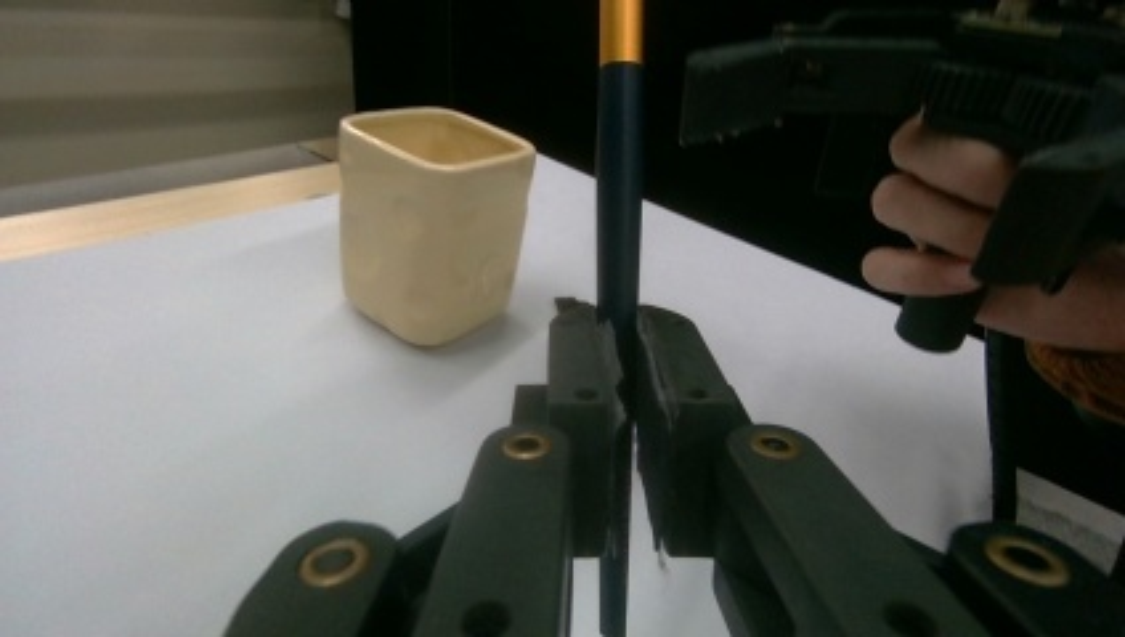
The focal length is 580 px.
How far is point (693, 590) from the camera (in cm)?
23.4
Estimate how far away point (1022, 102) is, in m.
0.149
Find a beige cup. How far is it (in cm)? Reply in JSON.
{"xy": [436, 168], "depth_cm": 26.5}
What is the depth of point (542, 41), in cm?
105.4
